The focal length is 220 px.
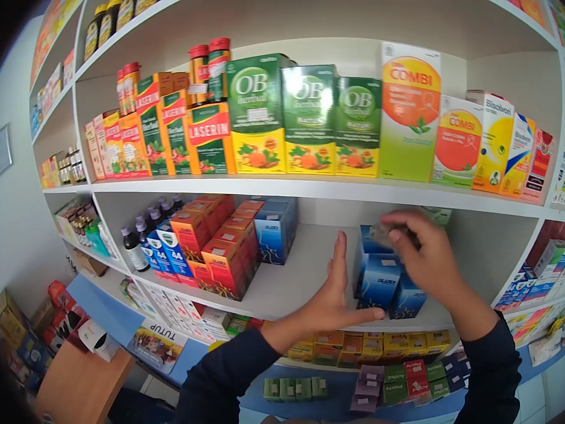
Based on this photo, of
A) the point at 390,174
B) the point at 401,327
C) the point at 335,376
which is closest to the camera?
the point at 390,174

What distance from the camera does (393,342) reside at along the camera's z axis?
0.373 meters

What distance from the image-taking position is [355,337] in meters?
0.420

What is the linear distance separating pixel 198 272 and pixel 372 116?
0.377m

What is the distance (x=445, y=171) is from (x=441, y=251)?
0.087 meters

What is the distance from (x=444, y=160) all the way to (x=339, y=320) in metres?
0.225

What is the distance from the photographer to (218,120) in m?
0.215

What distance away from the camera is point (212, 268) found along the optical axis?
1.154 ft

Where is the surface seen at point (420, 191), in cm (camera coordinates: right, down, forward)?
(14.4, -2.3, 19.4)

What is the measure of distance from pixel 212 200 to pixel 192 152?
0.477 ft

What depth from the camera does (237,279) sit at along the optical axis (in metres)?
0.363

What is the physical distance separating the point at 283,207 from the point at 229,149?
0.748ft

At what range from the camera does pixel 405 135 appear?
0.580ft

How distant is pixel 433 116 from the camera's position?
0.158 meters

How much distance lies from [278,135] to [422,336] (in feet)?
1.694

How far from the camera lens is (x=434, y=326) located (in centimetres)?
27.8

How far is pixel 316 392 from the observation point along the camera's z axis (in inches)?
13.69

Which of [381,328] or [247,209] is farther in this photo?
[247,209]

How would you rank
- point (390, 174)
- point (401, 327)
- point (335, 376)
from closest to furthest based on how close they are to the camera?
point (390, 174) → point (401, 327) → point (335, 376)

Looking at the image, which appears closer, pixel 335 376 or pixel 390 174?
pixel 390 174

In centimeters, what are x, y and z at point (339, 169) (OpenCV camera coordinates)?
(5.7, -4.4, 21.2)

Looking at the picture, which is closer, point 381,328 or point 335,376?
point 381,328

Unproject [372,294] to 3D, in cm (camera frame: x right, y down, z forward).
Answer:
(13.4, 12.7, 29.4)
